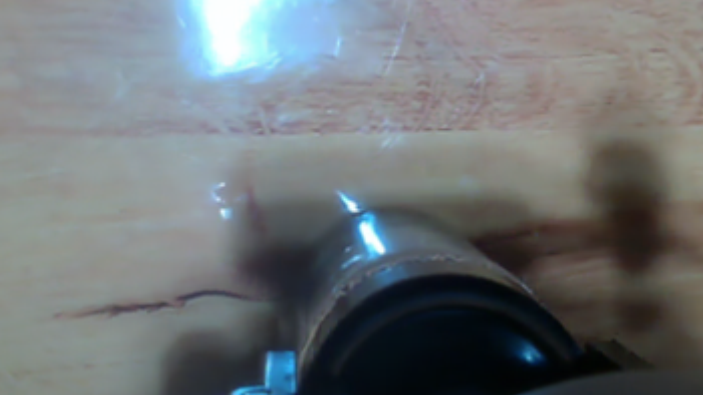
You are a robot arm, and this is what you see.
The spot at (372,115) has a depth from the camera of 30 centimetres.
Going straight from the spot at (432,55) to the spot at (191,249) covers 10 centimetres.
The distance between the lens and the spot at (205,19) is 29 centimetres.
